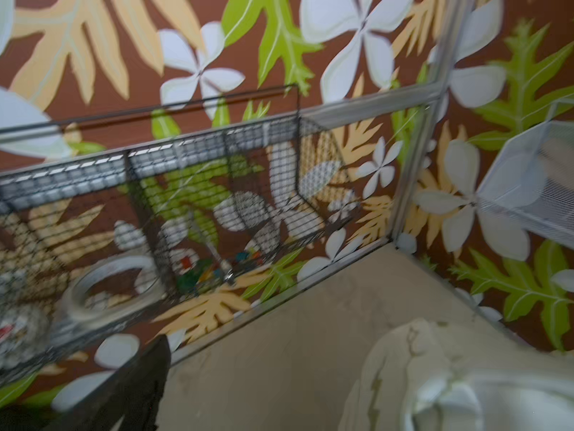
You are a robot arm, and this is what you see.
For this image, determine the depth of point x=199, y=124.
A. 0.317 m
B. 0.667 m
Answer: A
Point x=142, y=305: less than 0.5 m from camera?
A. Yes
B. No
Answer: A
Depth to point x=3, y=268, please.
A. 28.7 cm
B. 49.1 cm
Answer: A
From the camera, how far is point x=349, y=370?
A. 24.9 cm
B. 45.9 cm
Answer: B
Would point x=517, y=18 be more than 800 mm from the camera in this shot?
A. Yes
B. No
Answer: B
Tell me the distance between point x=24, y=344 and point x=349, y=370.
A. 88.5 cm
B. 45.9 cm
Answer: B
